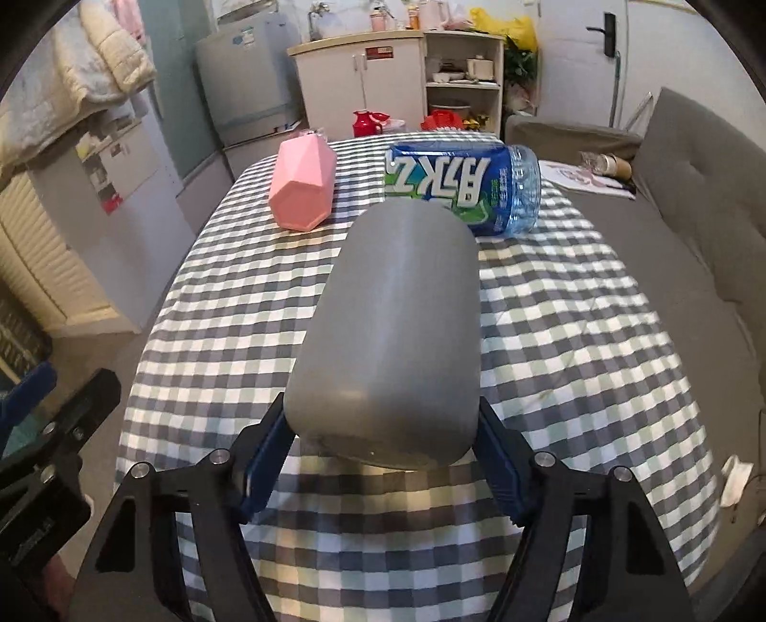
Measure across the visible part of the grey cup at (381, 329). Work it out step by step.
Physical size ≈ 6.1 cm
Edge pixels: (313, 316), (480, 349)
Size in the image = √((480 − 313)² + (349 − 316)²) = 170 px
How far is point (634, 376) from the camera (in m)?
0.13
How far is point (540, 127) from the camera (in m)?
0.69
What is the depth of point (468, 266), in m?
0.12
